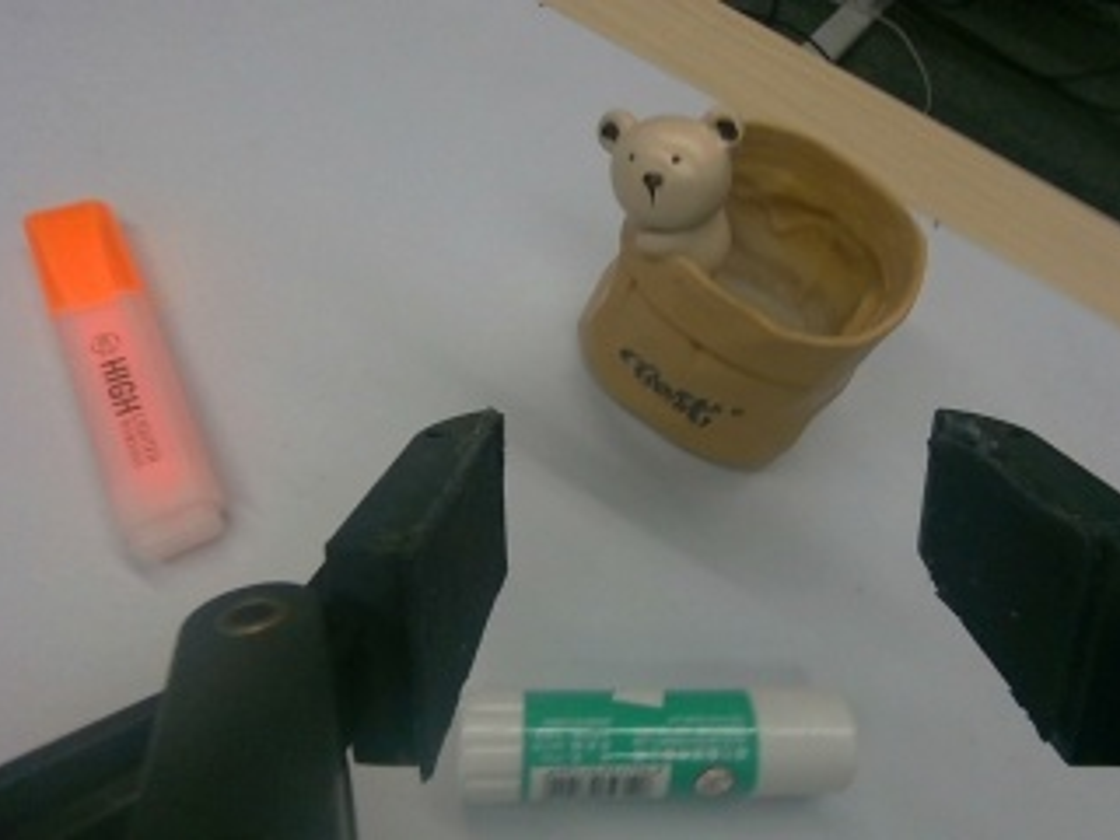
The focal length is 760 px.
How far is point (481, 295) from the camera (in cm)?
26.1
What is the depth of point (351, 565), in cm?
6.8
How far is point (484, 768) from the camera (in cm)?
17.1
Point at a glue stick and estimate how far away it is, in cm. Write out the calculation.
Position in the image: (659, 743)
Edge pixels: (459, 747), (855, 740)
Size in the image = sqrt((855 - 459)^2 + (747 - 740)^2) = 396 px
True size: about 9.5 cm
Depth = focal length * true size / size in the image = 760 * 9.5 / 396 = 18.2 cm
